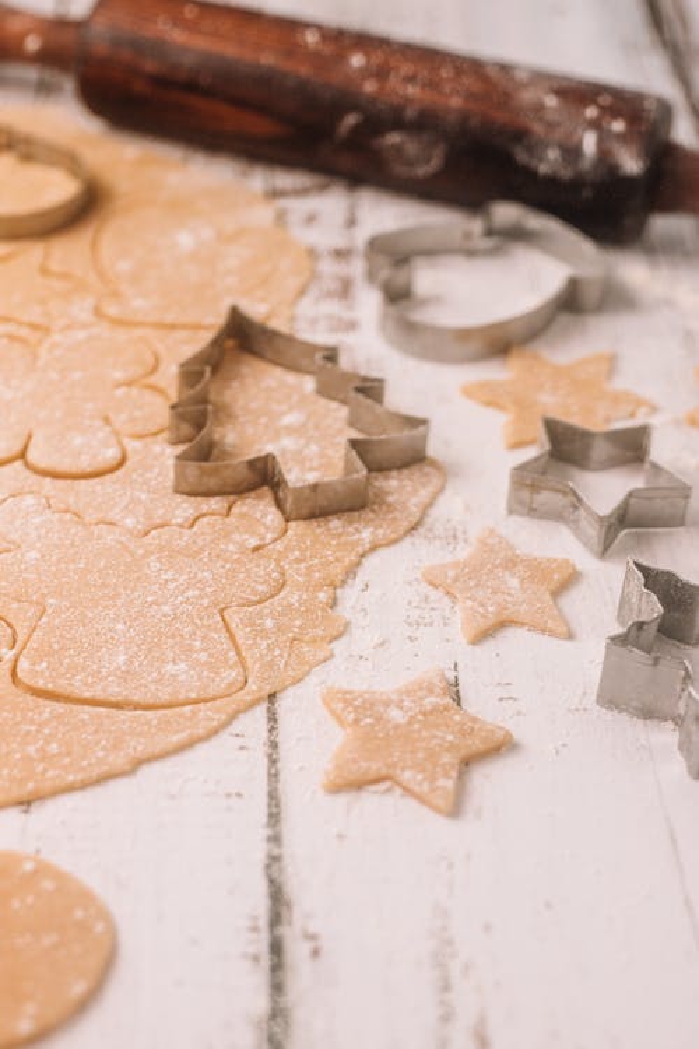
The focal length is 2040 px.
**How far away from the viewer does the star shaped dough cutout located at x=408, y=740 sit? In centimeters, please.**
I'd estimate 58 cm.

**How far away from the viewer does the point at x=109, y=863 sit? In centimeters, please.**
I'd estimate 55 cm.

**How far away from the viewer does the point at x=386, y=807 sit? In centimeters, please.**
I'd estimate 56 cm.

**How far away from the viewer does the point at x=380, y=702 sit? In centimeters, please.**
I'd estimate 59 cm.

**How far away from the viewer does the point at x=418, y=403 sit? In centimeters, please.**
I'd estimate 71 cm.

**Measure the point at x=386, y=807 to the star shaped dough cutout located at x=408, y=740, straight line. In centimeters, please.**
Roughly 2 cm in a straight line.

